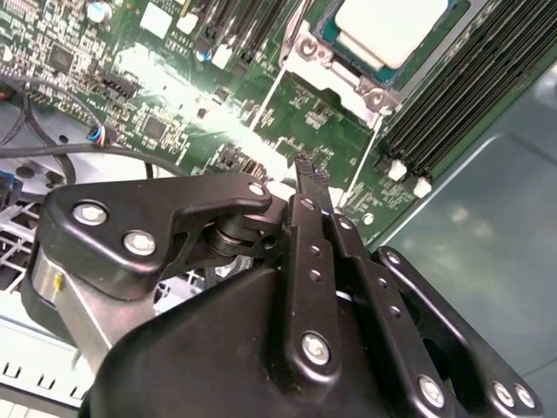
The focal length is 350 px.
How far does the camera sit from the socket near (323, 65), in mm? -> 179 mm
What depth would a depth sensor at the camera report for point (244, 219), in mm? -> 109 mm
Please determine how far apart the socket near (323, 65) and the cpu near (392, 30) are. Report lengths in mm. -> 37 mm
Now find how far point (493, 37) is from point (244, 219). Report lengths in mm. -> 166 mm
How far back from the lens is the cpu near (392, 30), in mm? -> 168 mm
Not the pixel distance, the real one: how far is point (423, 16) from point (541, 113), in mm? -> 79 mm
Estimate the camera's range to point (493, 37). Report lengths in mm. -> 175 mm
